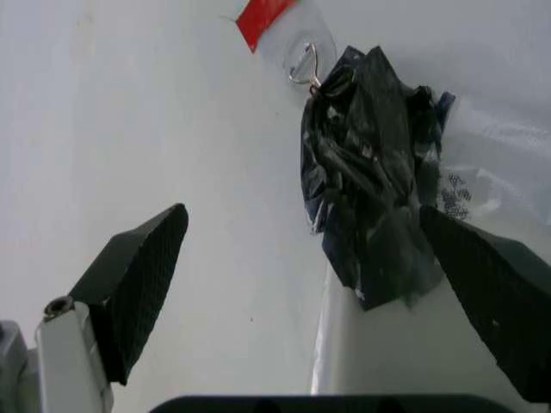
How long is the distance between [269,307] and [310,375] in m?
0.05

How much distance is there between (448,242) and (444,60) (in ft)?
0.29

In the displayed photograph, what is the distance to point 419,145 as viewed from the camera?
0.417 ft

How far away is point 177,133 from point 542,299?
254 millimetres

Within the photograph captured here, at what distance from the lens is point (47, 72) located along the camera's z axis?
1.240 feet

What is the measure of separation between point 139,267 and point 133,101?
0.810 feet

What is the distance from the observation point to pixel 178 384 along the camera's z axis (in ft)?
0.95

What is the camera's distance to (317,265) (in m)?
0.20

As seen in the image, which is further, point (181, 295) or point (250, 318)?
point (181, 295)

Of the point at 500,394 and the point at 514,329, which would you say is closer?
the point at 514,329

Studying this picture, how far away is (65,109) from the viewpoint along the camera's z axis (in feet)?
1.19

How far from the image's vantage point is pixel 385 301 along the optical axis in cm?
15.5

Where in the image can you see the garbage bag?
(469, 186)

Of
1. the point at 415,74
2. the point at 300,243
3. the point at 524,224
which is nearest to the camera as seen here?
the point at 524,224

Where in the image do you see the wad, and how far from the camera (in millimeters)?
[370, 163], 138 millimeters

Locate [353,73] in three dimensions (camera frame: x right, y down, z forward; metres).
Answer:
(0.042, -0.054, 0.146)

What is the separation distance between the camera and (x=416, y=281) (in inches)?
5.76

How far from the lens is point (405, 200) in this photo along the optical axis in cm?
13.4

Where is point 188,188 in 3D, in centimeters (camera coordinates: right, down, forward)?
(-7.8, -1.5, 25.7)
